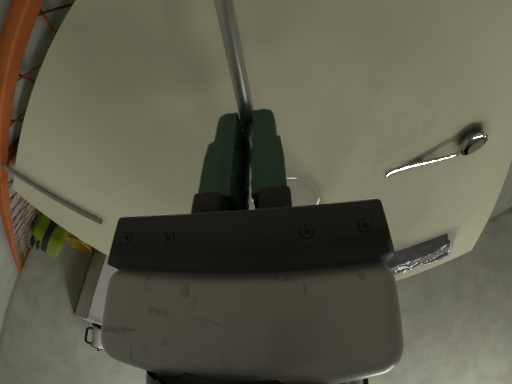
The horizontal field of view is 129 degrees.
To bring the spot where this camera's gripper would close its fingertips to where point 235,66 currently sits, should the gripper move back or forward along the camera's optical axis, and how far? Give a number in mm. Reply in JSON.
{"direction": "back", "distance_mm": 35}

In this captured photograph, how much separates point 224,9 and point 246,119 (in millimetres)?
57

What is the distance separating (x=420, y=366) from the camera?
130.2cm

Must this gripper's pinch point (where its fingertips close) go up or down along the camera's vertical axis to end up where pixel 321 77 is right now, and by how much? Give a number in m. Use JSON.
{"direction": "up", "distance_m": 0.052}

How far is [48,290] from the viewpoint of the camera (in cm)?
126.8

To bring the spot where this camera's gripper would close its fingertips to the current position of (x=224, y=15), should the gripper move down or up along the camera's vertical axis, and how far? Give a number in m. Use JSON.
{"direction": "up", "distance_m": 0.042}

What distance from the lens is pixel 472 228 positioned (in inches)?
12.13

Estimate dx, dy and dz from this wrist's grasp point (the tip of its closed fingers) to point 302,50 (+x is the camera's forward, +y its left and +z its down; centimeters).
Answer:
(0.5, -3.5, -6.6)

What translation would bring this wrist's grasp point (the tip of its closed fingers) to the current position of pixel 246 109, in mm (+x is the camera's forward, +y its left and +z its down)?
(-17, 2, -10)

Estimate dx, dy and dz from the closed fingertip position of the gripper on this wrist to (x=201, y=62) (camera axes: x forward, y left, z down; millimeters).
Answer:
(13, 36, -61)

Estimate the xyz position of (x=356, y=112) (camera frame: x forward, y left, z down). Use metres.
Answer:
(0.166, -0.083, -0.065)

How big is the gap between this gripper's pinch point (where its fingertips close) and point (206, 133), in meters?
0.075

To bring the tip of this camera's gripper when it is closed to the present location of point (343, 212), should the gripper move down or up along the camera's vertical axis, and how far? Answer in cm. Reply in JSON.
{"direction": "down", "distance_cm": 3.8}

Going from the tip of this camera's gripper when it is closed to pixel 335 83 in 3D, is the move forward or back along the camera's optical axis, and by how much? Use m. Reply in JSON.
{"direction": "forward", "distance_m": 0.022}

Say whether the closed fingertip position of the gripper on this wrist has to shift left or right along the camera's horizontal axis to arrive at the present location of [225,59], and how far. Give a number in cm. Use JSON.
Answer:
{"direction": "left", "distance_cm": 1.9}

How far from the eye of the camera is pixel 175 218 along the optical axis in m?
0.073

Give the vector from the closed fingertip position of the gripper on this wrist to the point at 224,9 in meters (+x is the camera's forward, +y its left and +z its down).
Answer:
(-0.055, 0.010, -0.044)

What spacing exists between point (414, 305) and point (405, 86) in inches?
99.30

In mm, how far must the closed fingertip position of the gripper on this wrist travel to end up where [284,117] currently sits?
61
